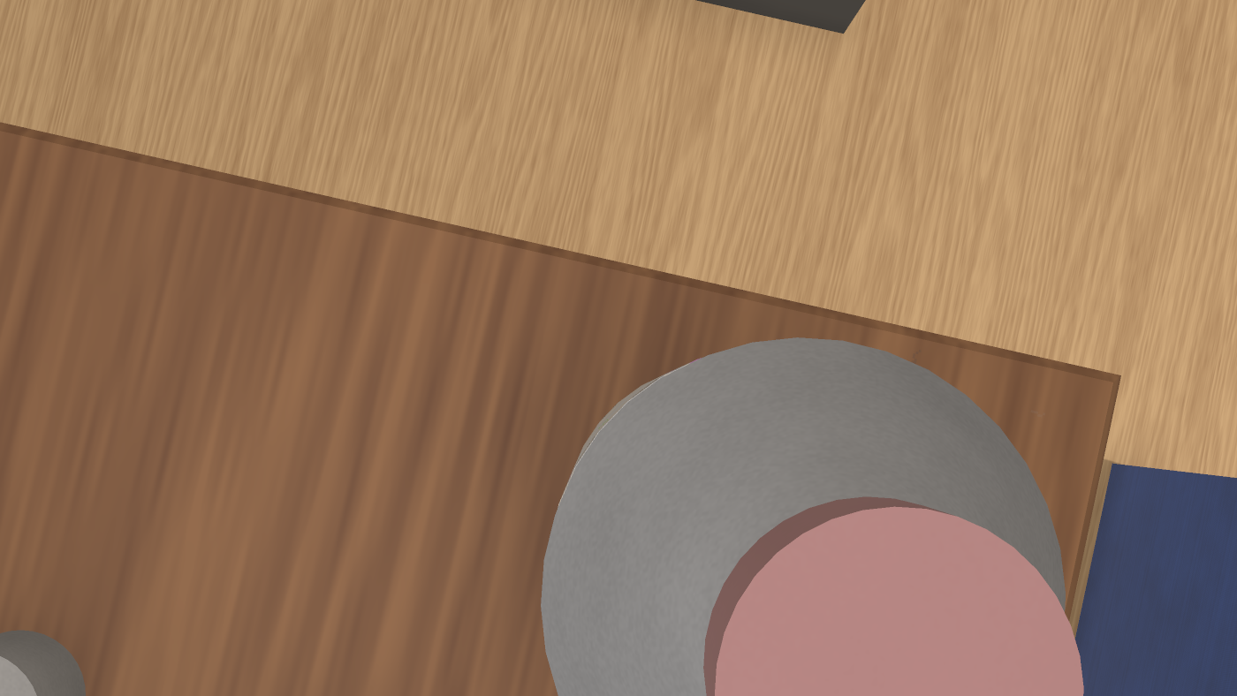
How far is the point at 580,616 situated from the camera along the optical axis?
167 millimetres

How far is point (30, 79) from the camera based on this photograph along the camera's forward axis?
1085 millimetres

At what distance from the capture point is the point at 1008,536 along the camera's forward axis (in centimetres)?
15.7

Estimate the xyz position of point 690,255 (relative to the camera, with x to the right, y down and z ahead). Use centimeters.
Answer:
(5.3, -6.8, 108.6)

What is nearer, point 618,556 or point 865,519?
point 865,519

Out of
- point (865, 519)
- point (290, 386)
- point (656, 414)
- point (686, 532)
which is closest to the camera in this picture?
point (865, 519)

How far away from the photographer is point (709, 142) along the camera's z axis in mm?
1090

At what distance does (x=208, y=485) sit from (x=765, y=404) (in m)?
0.175

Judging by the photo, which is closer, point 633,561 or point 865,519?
point 865,519

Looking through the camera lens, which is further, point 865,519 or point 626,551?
point 626,551

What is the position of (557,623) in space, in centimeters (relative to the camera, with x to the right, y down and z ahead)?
(-0.7, 3.2, 17.2)

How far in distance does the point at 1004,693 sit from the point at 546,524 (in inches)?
7.52

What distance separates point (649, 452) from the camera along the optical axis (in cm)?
16.6

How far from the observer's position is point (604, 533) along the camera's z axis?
16.5 centimetres

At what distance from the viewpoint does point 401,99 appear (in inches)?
42.84

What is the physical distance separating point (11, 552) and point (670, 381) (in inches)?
7.35

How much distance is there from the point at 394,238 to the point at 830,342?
0.150 m

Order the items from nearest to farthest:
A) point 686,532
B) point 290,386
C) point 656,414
point 686,532
point 656,414
point 290,386

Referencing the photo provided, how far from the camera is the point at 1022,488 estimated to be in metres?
0.171

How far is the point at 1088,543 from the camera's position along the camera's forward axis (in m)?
1.082

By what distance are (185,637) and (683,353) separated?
0.385ft

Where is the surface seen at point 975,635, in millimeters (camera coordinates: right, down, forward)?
(29, 23, 120)

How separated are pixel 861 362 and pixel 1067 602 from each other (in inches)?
6.17
